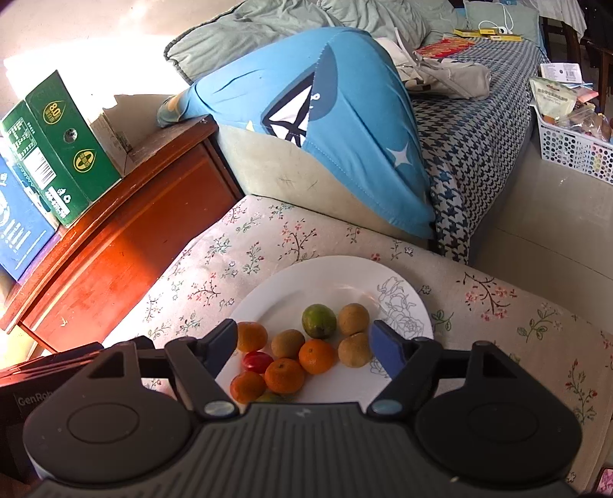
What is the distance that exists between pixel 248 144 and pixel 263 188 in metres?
0.08

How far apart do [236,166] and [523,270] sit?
65.7 centimetres

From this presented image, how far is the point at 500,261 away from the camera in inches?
22.23

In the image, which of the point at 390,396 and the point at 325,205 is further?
the point at 325,205

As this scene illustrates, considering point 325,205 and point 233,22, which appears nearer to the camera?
point 325,205

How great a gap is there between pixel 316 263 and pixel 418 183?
133mm

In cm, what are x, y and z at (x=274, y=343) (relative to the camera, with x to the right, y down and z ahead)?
(-2.4, 7.5, 23.9)

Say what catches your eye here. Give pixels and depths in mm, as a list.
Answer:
- white plate (345, 276): 275 mm
- red tomato (257, 361): 236 mm
- floral cloth (267, 238): 380 mm
- green citrus (318, 321): 232 mm

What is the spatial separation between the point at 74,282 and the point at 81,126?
0.23 m

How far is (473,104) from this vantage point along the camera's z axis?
0.40 meters

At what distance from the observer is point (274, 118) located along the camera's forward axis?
281 mm

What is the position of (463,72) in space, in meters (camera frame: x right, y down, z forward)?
(0.273, -0.313, 0.350)

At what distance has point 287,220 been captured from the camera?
0.38m

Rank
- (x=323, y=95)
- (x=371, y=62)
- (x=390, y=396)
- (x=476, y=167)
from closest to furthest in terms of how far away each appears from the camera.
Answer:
(x=390, y=396), (x=371, y=62), (x=323, y=95), (x=476, y=167)

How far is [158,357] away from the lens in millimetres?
80

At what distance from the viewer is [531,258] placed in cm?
53.0

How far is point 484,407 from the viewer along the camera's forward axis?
4.9cm

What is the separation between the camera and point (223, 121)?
365mm
